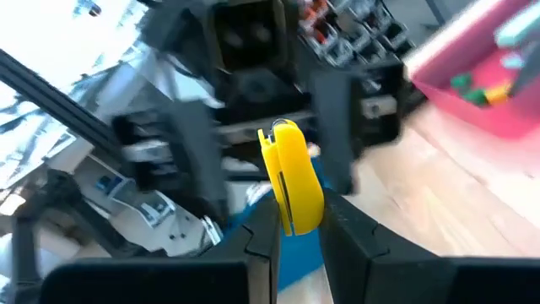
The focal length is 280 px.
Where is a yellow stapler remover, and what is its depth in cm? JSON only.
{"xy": [297, 188], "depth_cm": 9.2}
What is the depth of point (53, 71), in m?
3.551
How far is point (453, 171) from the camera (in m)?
0.363
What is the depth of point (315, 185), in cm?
9.3
